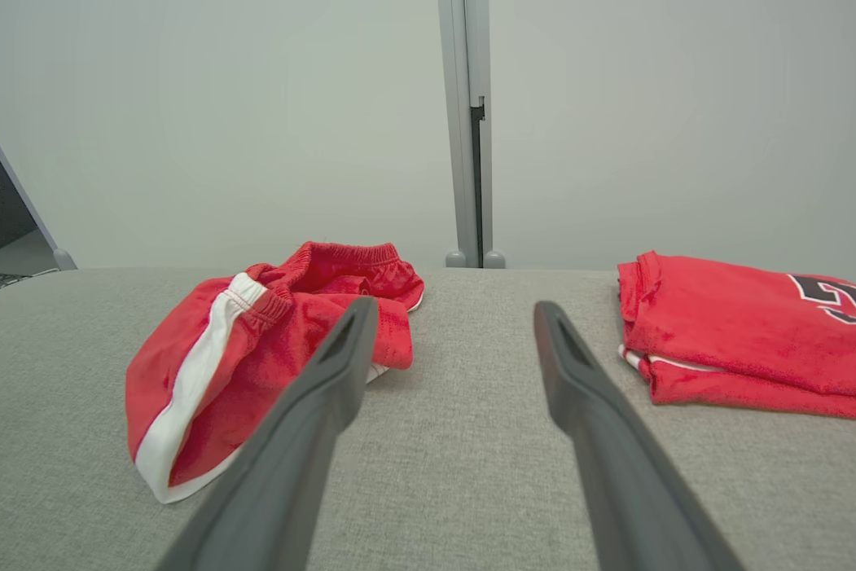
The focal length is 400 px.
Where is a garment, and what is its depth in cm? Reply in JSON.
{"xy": [228, 349], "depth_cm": 20.1}
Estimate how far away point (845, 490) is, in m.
0.191
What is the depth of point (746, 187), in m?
0.578
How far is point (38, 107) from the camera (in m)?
0.720
